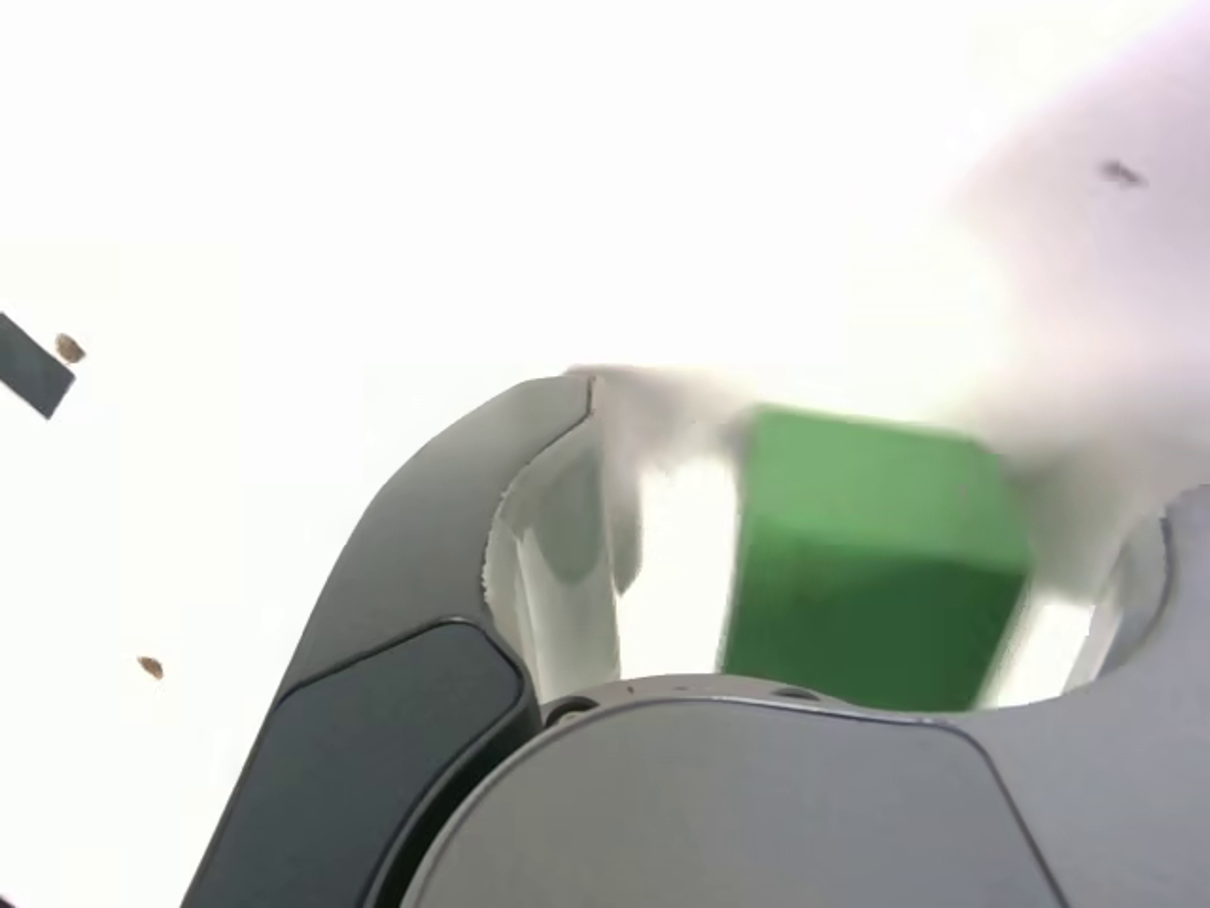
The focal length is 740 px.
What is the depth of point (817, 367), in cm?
13.2
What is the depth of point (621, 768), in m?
0.056
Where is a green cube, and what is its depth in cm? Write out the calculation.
Position in the image: (872, 557)
Endpoints: (738, 545), (1024, 584)
Span in pixels = √((1024 − 738)² + (584 − 545)²) = 289 px
Physical span ≈ 4.0 cm
Depth = focal length × physical span / span in pixels = 740 × 4.0 / 289 = 10.2 cm
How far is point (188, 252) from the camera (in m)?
0.153
